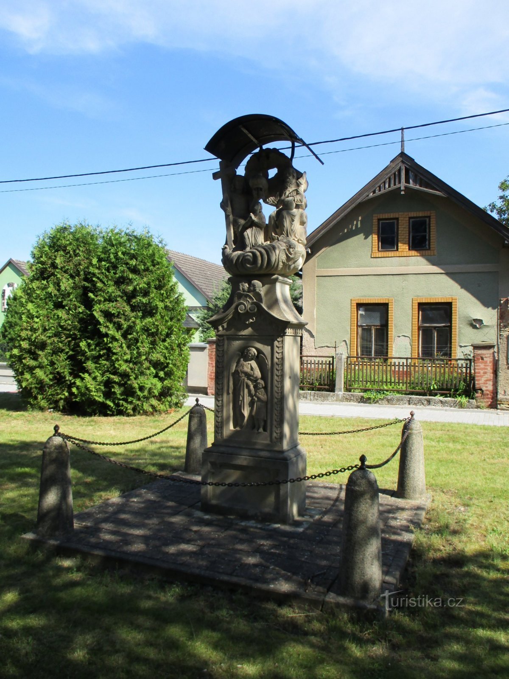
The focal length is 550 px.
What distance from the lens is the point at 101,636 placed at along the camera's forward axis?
3.53 m

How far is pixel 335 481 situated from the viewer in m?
7.25

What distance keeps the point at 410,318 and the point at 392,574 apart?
15.5 metres

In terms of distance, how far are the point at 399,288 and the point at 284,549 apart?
1561cm

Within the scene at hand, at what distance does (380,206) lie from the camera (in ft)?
63.8

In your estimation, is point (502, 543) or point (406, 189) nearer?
point (502, 543)

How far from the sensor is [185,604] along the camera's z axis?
395 centimetres

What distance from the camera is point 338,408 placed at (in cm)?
1524

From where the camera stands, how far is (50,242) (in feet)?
44.1

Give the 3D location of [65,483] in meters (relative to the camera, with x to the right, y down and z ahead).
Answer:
(-1.74, 1.32, 5.07)

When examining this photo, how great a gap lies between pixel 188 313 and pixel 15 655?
89.4ft

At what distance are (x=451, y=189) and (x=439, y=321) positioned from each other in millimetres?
4355

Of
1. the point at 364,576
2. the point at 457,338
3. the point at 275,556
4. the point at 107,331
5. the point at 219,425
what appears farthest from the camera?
the point at 457,338

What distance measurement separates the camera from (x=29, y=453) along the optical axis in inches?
343

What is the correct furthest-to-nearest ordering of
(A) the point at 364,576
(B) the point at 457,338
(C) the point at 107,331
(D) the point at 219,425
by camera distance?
(B) the point at 457,338 → (C) the point at 107,331 → (D) the point at 219,425 → (A) the point at 364,576

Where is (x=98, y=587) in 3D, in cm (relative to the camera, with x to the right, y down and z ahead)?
(-119, 188, 419)

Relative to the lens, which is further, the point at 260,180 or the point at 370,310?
the point at 370,310

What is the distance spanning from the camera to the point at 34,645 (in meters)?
3.42

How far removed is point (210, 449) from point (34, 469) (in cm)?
327

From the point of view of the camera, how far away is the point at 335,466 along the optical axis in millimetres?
7855

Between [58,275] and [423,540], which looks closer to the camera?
[423,540]

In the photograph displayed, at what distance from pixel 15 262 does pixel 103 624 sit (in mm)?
37612

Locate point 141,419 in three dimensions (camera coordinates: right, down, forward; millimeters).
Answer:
(-2506, 1775, 12164)
